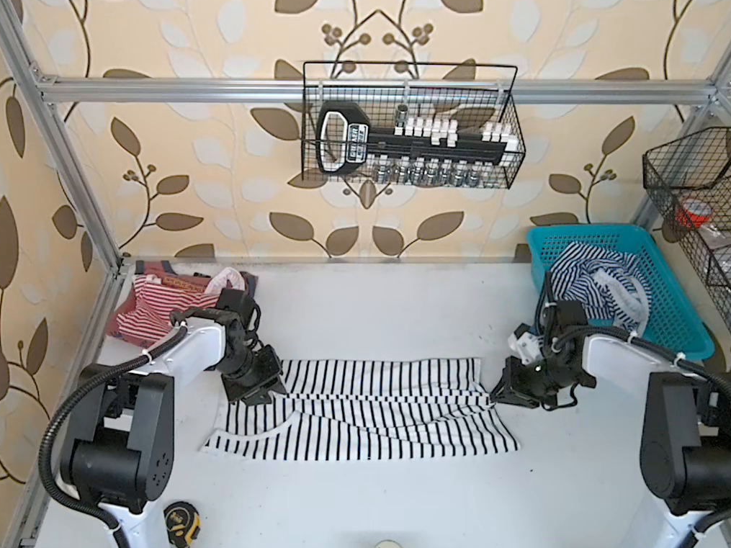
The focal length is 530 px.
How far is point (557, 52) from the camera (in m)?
0.896
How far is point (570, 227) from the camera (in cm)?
115.9
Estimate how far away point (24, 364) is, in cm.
93.4
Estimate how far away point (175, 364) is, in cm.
58.7
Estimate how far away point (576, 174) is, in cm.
109.3
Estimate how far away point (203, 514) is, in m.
0.869
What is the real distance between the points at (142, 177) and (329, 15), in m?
0.498
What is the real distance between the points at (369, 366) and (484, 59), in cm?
58.3
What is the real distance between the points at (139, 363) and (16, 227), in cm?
53.7
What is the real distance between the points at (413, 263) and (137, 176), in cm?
63.3
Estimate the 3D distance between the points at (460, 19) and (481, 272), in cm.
54.6
